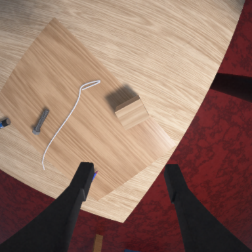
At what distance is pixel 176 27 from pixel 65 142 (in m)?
0.37

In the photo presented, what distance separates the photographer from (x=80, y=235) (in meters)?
1.51

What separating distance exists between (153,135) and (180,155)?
84.0cm

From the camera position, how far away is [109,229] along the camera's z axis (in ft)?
4.73

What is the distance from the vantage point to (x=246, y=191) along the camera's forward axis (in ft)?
4.22

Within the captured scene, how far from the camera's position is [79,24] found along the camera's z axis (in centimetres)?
29.8

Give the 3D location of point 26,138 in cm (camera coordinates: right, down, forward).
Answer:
(-27.2, 3.5, 39.0)

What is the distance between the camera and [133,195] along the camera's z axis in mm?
447

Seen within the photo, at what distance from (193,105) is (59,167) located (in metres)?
0.38

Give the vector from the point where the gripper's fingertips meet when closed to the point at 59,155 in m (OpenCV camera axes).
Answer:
(-0.177, 0.047, 0.295)

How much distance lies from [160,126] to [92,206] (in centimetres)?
32.5

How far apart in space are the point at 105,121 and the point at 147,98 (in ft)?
0.35

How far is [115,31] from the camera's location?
0.30 m

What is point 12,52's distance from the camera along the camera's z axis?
0.31m

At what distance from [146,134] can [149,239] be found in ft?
5.56

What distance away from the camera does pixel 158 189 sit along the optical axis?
4.072ft

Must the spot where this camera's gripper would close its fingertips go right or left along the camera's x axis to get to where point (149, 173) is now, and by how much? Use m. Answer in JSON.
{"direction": "right", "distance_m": 0.061}

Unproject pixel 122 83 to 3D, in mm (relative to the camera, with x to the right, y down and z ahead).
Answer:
(-8, -90, 343)

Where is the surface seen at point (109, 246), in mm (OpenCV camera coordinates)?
(-196, 1420, 1573)

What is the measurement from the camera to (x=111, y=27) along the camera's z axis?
0.990ft
